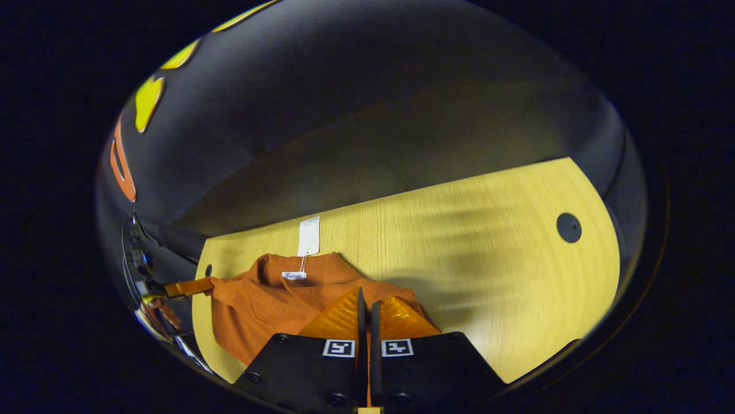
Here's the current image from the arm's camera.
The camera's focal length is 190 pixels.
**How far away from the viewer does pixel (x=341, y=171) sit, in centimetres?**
Roughly 23.6 centimetres

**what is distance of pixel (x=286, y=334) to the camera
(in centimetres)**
Roughly 6.4 centimetres

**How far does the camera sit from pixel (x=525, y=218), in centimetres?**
Roughly 20.8 centimetres

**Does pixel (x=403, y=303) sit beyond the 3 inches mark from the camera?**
Yes

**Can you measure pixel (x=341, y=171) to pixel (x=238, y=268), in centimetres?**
Roughly 37.0 centimetres

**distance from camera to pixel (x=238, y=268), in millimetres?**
Roughly 345 millimetres

